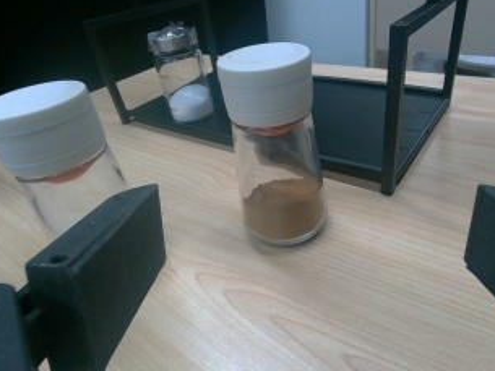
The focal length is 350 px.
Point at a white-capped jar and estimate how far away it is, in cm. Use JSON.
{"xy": [39, 125], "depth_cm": 18.4}
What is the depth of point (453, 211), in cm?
29.4
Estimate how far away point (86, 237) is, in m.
0.070
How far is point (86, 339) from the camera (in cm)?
6.4
